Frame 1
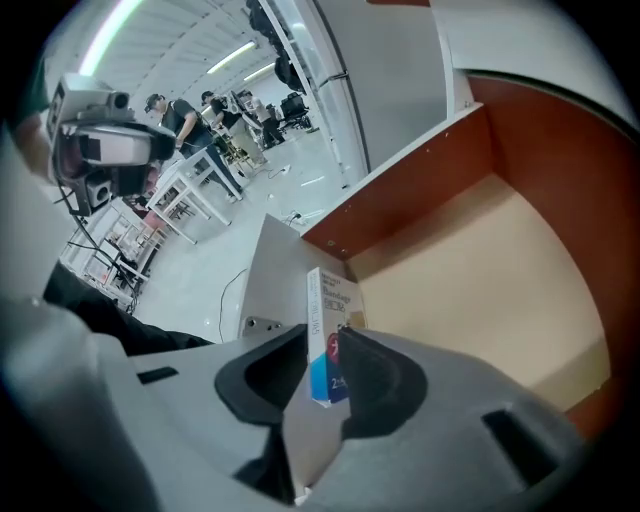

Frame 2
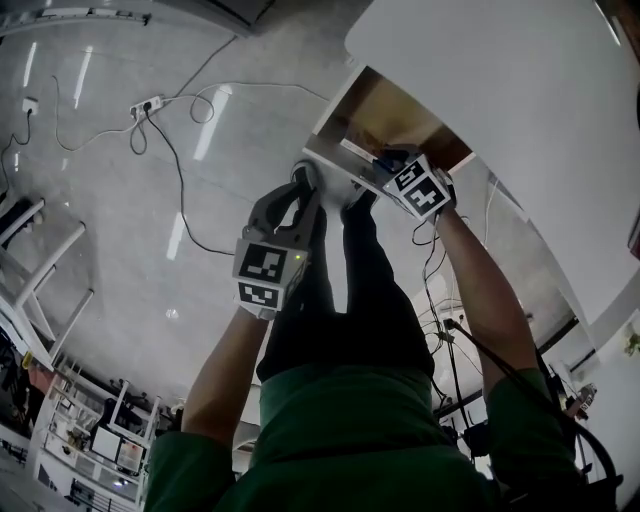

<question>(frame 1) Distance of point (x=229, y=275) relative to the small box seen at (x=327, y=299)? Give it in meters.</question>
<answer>I'd say 1.169 m.</answer>
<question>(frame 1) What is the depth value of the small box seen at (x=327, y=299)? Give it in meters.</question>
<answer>The camera is 0.158 m from the small box seen at (x=327, y=299).</answer>
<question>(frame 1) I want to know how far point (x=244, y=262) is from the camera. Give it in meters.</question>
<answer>Its depth is about 1.078 m.</answer>
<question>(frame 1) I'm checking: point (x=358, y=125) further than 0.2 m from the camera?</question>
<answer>Yes</answer>
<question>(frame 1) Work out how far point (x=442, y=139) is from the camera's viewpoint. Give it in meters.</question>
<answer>Somewhere near 0.108 m.</answer>
